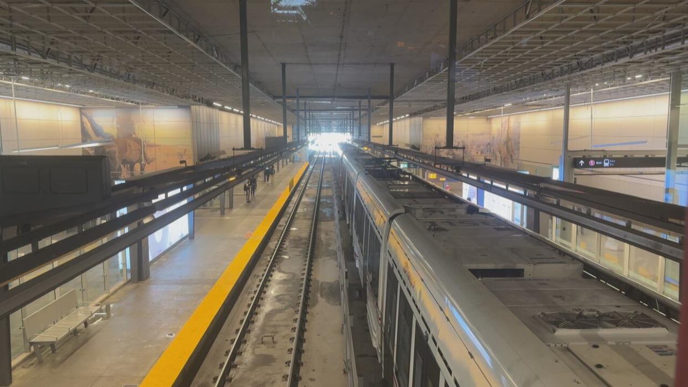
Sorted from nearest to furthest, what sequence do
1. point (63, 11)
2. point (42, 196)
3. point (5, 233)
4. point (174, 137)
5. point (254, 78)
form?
point (5, 233) < point (42, 196) < point (63, 11) < point (254, 78) < point (174, 137)

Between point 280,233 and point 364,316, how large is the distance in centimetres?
1114

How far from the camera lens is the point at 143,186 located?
5109 millimetres

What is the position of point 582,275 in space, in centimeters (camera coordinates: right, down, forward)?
(193, 66, 363)

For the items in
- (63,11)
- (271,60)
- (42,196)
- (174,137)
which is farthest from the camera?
(174,137)

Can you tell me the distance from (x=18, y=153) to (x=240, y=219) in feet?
28.0

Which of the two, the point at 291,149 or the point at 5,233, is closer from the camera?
the point at 5,233

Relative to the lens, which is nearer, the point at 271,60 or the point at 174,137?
the point at 271,60

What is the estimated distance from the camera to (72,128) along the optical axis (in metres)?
22.3

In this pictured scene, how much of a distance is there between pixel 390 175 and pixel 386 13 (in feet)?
12.2

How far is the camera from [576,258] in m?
3.79

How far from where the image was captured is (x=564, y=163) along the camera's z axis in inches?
488

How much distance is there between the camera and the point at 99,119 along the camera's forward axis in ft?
78.0

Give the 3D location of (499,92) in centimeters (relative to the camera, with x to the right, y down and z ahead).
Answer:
(669, -434, 1936)

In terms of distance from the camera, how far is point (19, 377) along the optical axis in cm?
744

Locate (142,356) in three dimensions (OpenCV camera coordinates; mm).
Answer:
(-3563, 2874, 7938)

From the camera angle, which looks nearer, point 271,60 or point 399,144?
point 271,60

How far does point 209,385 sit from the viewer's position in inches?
278

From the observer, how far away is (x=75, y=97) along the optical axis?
63.2 feet

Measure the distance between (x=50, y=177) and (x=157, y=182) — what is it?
1172 millimetres

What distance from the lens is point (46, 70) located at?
12.7 metres

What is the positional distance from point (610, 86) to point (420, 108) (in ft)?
55.6

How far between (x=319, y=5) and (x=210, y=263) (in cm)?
805
